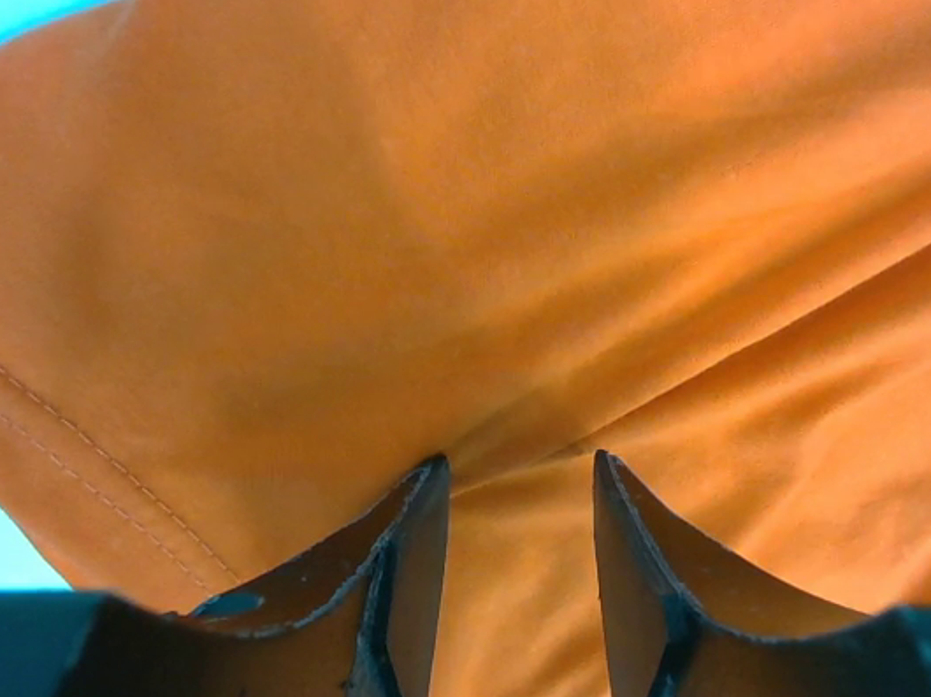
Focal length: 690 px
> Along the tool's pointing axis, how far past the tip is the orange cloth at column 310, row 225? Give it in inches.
0.7 in.
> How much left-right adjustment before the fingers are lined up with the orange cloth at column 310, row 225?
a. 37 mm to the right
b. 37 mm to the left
b
